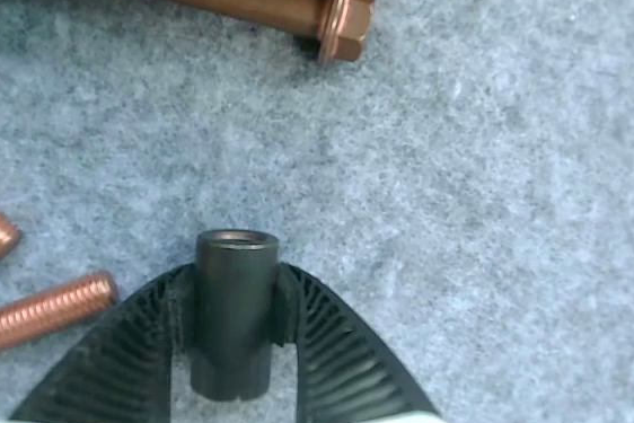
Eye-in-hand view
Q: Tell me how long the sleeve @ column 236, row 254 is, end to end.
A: 4.1 cm
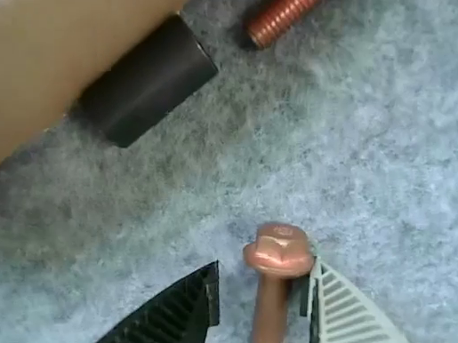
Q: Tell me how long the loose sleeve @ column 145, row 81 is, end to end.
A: 3.4 cm
